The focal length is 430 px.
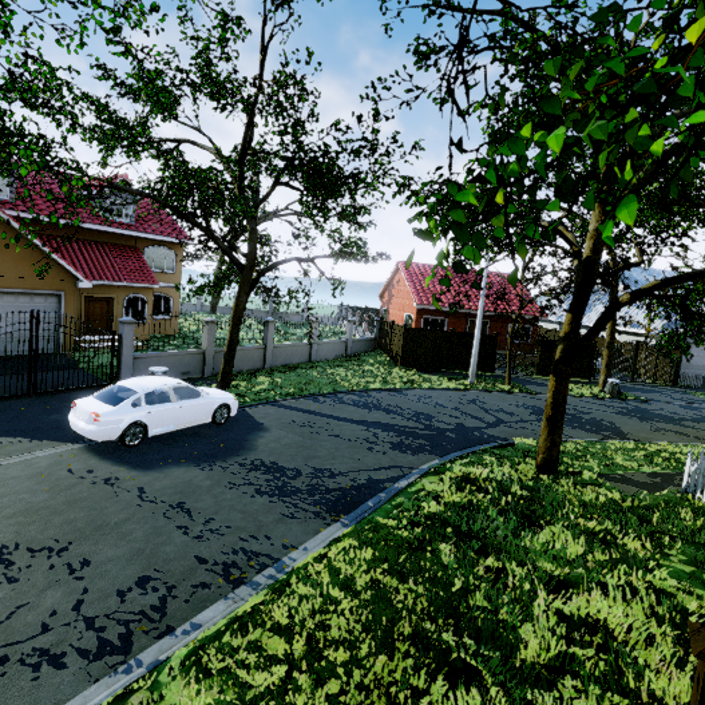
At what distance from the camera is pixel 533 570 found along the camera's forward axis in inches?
273

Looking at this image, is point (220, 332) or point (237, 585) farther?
point (220, 332)

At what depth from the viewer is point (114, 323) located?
75.9ft

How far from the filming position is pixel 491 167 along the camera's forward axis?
6.98 ft

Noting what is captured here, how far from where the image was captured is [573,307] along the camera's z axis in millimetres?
10591

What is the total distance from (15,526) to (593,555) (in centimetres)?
1012

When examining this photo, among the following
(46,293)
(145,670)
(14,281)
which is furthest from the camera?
(46,293)

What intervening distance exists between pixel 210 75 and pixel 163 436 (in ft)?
39.7

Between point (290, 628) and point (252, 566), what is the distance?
146 cm

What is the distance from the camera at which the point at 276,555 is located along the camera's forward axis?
738cm

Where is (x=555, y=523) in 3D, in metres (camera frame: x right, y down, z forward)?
(3.91, 3.27, 8.55)

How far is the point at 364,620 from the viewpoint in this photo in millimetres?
6068

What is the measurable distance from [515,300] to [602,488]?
24627 millimetres

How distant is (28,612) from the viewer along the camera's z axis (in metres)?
5.66

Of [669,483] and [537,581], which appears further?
[669,483]

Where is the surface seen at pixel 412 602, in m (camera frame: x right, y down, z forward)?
(0.87, 3.62, 6.50)

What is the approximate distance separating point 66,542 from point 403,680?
5587mm

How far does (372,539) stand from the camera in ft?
26.4

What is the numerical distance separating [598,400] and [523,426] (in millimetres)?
9140

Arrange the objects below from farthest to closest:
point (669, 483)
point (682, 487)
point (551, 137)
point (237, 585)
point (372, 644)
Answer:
point (669, 483), point (682, 487), point (237, 585), point (372, 644), point (551, 137)

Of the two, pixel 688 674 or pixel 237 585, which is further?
pixel 237 585

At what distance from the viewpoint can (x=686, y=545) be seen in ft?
27.9

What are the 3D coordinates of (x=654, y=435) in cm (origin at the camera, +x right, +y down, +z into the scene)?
(1197, 324, 1740)
